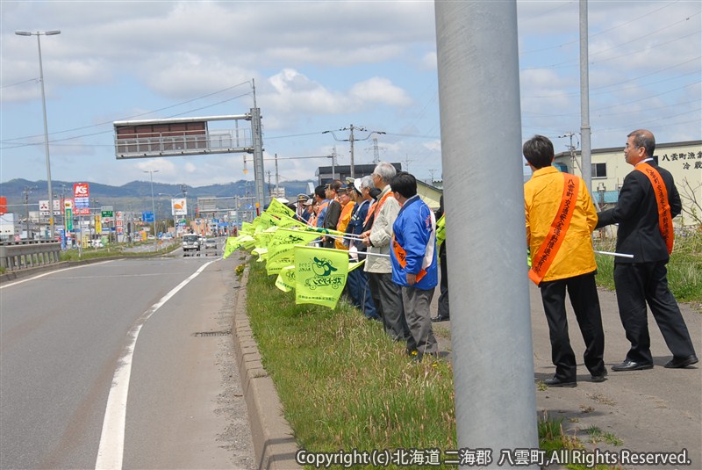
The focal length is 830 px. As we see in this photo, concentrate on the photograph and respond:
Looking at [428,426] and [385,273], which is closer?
[428,426]

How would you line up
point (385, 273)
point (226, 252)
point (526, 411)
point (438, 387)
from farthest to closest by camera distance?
point (226, 252) → point (385, 273) → point (438, 387) → point (526, 411)

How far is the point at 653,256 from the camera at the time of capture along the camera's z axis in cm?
699

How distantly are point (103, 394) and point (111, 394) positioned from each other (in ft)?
0.26

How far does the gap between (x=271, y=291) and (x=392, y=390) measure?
325 inches

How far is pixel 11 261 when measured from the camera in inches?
1159

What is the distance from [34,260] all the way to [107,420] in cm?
2709

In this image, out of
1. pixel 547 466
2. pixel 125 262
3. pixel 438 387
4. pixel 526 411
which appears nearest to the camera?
pixel 526 411

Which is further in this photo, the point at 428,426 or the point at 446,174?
the point at 428,426

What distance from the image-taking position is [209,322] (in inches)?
553

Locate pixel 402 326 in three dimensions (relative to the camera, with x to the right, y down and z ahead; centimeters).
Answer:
(52, 93, 850)

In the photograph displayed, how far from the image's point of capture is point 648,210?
23.1 feet

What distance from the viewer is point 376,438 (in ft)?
16.3

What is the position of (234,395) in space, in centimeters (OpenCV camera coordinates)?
(-119, 164, 849)

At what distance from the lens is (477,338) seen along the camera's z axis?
10.2 ft

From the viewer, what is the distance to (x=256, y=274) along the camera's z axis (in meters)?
18.8

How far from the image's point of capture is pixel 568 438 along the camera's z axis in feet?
15.3

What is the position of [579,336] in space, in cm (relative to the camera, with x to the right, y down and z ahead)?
(258, 114, 941)

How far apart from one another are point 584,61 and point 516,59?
18.0 m

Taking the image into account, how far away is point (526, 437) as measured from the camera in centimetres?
313

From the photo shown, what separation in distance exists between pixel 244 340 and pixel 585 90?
43.8ft

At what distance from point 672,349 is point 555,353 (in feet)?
3.82

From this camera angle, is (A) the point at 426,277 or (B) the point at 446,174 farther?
(A) the point at 426,277
